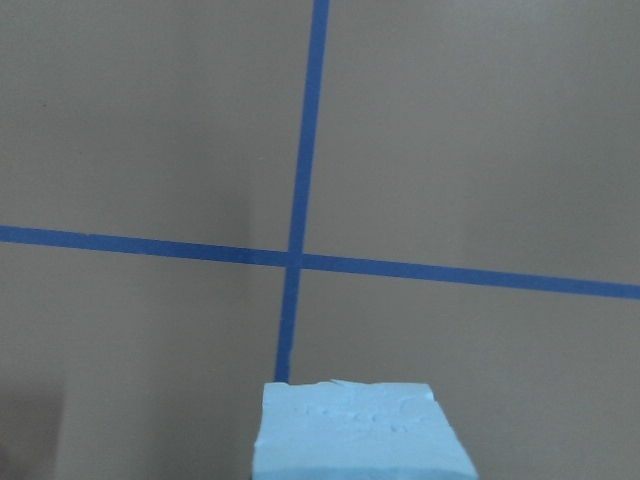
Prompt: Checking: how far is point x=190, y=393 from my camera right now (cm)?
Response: 30.7 centimetres

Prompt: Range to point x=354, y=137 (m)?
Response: 0.304 metres

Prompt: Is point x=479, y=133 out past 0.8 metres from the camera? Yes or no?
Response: No

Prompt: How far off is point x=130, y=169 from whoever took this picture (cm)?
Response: 29.6 centimetres

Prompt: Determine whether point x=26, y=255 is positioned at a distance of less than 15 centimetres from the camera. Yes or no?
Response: No

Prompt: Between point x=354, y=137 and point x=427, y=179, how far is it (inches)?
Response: 2.2 inches

